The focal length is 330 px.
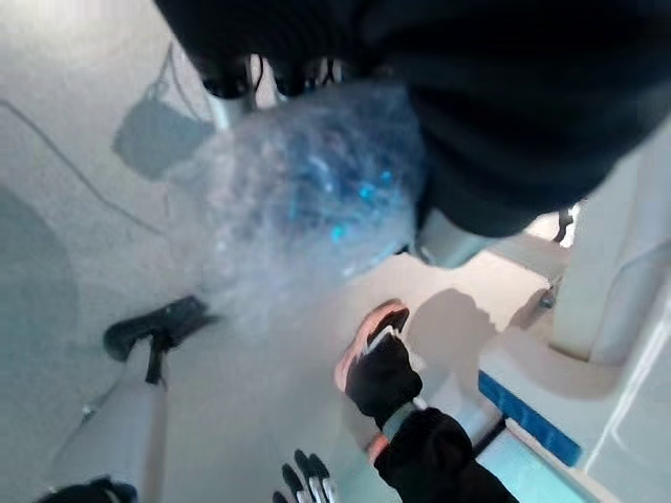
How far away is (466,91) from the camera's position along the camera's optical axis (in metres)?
0.062

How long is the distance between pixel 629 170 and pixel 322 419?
3.233 feet

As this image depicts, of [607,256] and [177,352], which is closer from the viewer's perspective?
[607,256]

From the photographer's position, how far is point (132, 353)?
20.21 inches

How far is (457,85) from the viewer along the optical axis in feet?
0.203

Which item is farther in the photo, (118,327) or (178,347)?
(178,347)

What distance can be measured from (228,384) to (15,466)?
14.55 inches

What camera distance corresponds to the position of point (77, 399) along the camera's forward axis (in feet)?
1.883

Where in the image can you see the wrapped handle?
(305, 199)

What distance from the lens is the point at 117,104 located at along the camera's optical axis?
0.448m

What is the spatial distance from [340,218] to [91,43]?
52.6cm

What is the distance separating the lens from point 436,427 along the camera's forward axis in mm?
677

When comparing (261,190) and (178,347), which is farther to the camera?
(178,347)

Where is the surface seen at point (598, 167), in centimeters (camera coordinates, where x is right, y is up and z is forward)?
(4.9, 2.0, 6.4)

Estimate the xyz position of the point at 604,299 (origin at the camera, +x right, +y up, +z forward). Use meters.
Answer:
(0.234, -0.026, 0.295)

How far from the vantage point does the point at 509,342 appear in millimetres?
372

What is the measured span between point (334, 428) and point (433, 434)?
501 millimetres

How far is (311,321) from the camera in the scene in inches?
32.26
